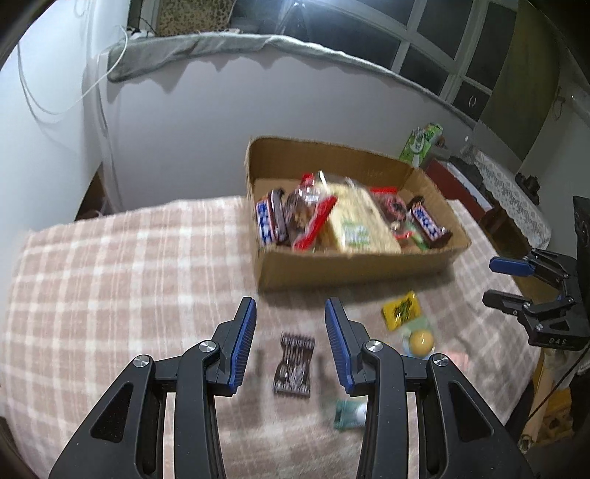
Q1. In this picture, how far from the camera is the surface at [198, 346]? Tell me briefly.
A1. From the viewpoint of this photo, the surface at [198, 346] is 77 millimetres away.

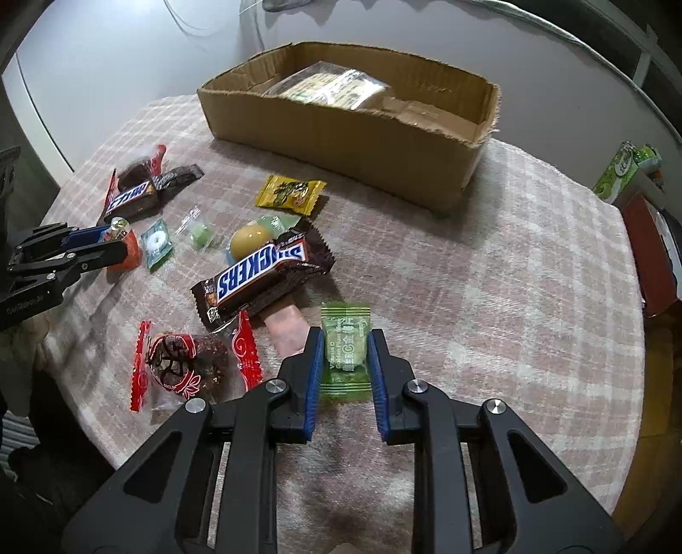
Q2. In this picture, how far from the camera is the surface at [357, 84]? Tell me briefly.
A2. From the viewpoint of this photo, the surface at [357, 84] is 205 millimetres away.

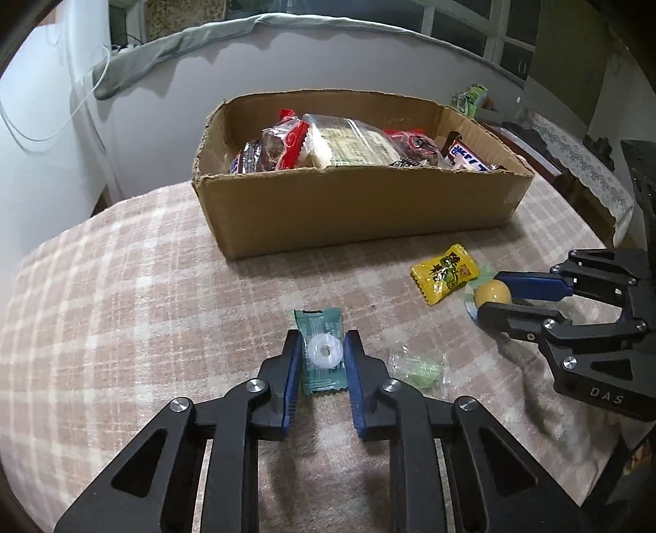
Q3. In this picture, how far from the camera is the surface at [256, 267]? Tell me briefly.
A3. From the viewpoint of this photo, the surface at [256, 267] is 156 millimetres away.

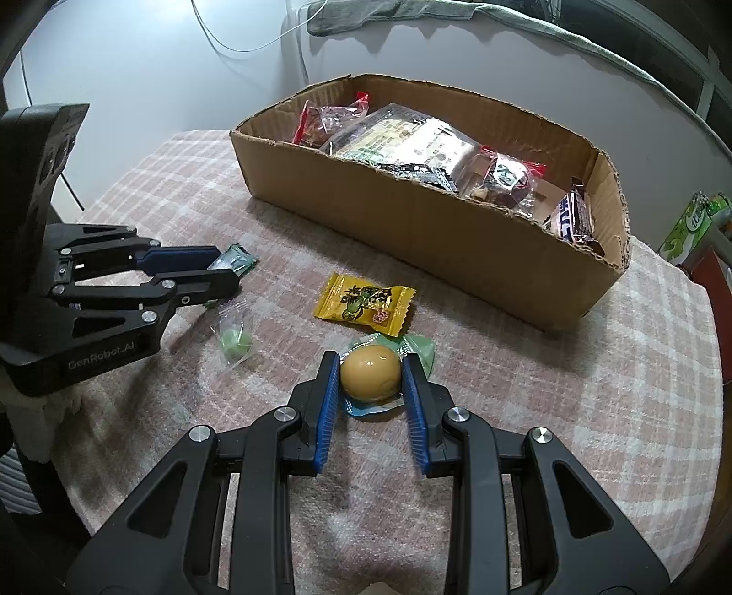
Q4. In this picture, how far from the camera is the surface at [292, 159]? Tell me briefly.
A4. From the viewpoint of this photo, the surface at [292, 159] is 143 millimetres away.

